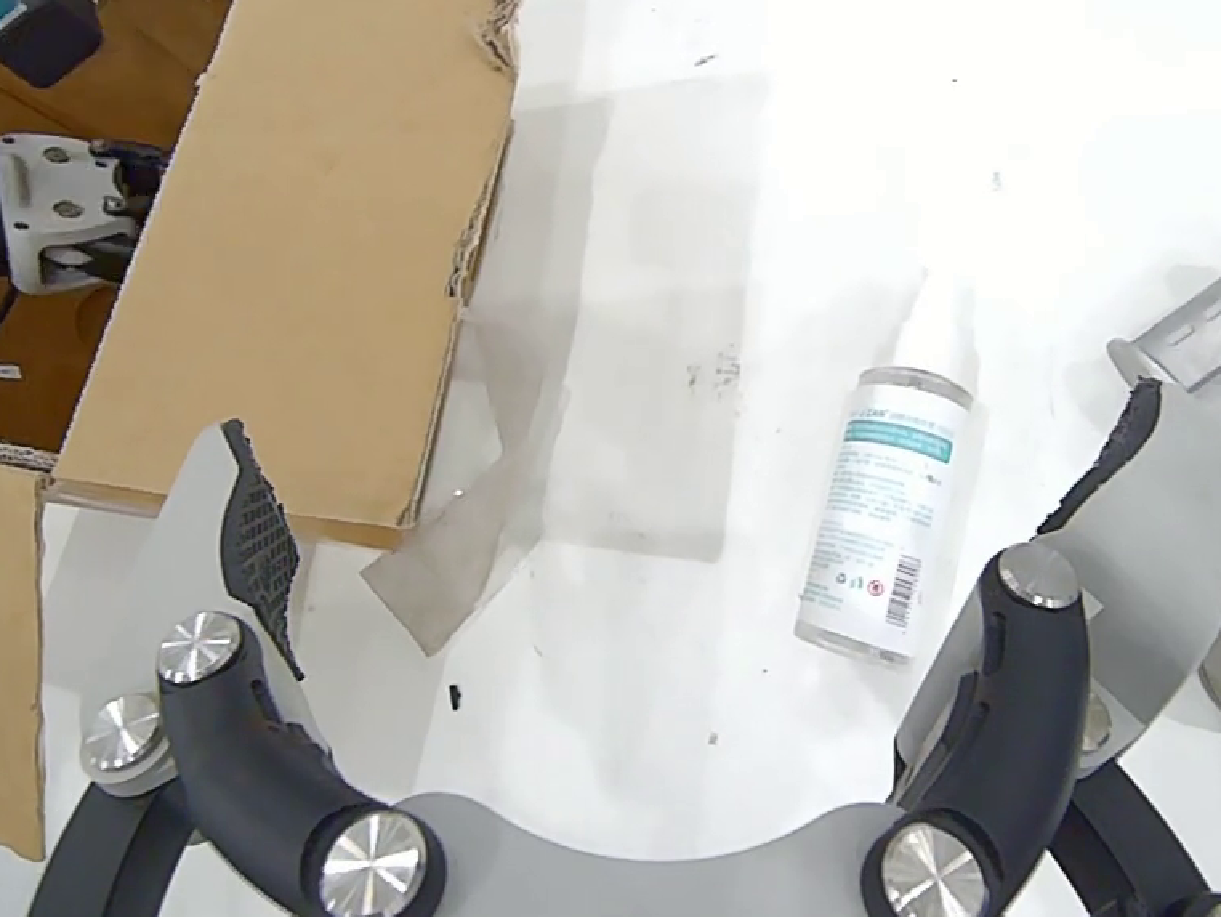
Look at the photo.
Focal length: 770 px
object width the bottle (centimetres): 3.8
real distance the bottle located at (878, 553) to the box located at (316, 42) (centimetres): 24.7
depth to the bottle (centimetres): 24.1
